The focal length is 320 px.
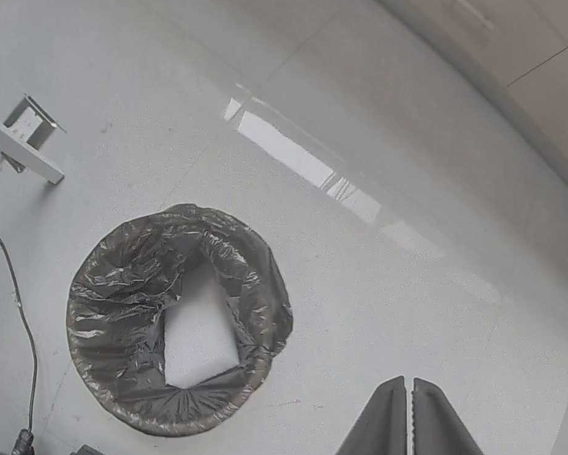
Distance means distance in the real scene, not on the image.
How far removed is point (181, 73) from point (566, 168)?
3.740ft

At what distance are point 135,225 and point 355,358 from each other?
1.576 ft

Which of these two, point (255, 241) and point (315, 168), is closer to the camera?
point (255, 241)

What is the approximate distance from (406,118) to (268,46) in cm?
37.3

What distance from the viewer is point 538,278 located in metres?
0.722

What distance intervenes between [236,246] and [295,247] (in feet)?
0.903

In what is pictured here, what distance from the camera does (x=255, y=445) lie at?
0.566 m

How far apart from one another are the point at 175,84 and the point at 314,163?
0.333 metres

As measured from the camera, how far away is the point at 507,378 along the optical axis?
659 millimetres

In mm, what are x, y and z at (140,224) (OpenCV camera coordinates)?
(-157, -2, 355)

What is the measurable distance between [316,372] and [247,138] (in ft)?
1.573

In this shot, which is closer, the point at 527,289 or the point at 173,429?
the point at 173,429

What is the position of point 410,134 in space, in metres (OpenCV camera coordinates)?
(0.298, -0.230, 0.714)

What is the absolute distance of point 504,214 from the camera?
2.391 feet

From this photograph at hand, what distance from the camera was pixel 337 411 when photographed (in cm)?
59.5

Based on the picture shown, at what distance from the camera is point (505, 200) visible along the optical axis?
0.739 m

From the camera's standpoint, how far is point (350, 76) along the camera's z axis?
0.709 metres

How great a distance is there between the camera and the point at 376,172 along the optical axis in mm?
686

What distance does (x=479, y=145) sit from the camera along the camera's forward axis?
749 mm

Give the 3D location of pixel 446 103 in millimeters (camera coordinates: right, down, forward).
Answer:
(425, -346, 748)

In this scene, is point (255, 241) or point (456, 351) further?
point (456, 351)
